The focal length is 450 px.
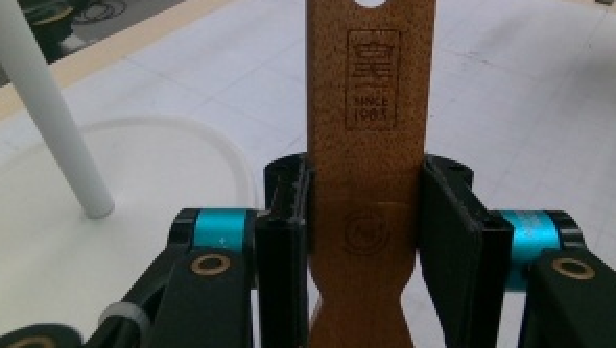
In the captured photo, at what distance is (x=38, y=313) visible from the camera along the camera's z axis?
0.836 ft

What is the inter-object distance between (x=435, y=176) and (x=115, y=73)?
17.03 inches

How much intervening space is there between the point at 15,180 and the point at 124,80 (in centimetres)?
15.0

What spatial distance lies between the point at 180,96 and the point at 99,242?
173 mm

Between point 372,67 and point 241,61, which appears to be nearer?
point 372,67

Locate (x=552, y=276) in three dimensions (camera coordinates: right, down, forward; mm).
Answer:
(36, 15, 65)

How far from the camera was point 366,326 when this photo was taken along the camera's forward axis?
0.097 metres

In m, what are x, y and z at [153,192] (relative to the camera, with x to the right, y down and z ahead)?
(-0.107, 0.013, 0.318)

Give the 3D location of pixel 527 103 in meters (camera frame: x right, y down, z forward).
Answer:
(0.195, -0.063, 0.397)

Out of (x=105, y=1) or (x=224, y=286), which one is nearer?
(x=224, y=286)

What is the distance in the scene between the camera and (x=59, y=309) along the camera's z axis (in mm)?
256

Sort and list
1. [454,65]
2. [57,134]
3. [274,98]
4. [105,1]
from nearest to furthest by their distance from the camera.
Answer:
[57,134] → [274,98] → [454,65] → [105,1]

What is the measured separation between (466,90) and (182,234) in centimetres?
38.0

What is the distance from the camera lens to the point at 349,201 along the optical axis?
0.094 metres

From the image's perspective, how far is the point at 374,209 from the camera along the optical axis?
0.308 feet

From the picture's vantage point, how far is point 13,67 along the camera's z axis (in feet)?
0.735

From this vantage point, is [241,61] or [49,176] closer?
[49,176]

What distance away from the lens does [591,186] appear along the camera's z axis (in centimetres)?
32.3

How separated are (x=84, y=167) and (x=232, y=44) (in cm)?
25.3

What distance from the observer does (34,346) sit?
5.5cm

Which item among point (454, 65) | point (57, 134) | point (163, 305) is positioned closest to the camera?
point (163, 305)

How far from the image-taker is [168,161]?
1.118 ft

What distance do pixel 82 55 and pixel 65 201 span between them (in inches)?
9.08
